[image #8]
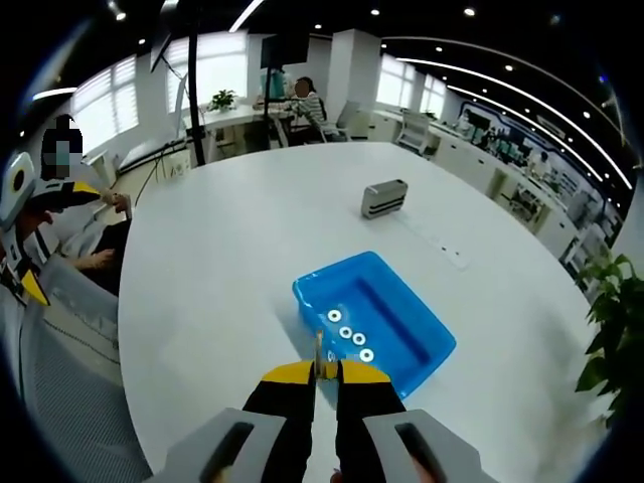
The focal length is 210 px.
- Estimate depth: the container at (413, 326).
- Estimated at 238 millimetres.
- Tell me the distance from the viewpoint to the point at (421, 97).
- 4499 millimetres.
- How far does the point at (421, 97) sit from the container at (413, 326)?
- 7043 millimetres
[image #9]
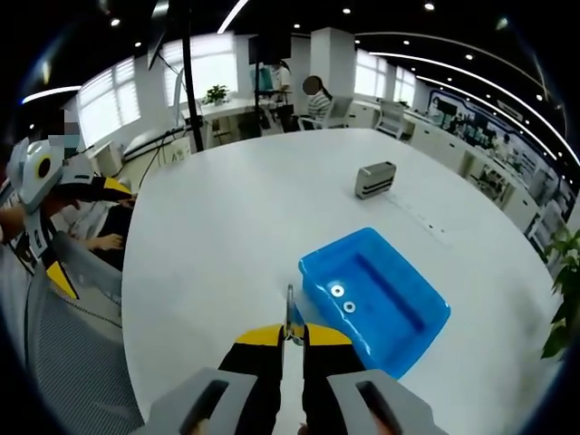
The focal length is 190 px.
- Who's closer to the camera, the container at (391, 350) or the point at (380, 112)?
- The container at (391, 350) is nearer.
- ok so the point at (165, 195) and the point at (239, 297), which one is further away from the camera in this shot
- The point at (165, 195), by depth.
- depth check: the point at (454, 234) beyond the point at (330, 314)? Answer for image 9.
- Yes.
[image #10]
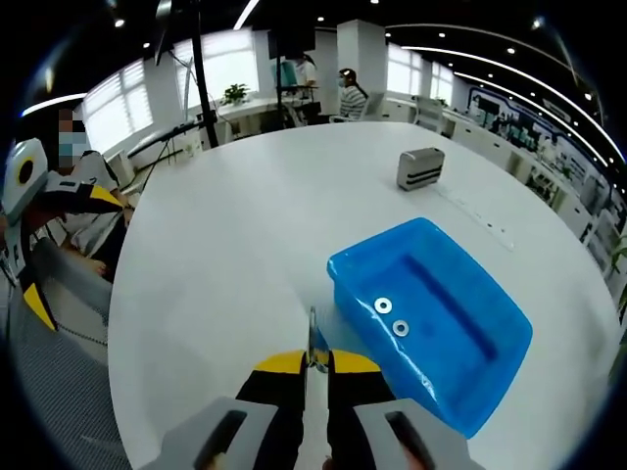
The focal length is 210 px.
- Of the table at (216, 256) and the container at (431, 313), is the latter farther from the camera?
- No.
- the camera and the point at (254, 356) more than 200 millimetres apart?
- No.
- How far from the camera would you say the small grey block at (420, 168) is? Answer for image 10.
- It's roughly 296 millimetres from the lens.
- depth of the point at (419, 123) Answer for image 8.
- The point at (419, 123) sits about 2099 millimetres away.
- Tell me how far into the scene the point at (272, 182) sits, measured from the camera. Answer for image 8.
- That's 503 millimetres.
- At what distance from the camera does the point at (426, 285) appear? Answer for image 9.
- Around 180 millimetres.
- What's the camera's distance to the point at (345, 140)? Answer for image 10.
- Depth: 523 millimetres.
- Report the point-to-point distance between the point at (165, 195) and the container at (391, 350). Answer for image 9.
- It comes to 546 millimetres.
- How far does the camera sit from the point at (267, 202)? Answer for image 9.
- Maybe 371 millimetres.
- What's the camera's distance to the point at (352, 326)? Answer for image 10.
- It's about 166 millimetres away.
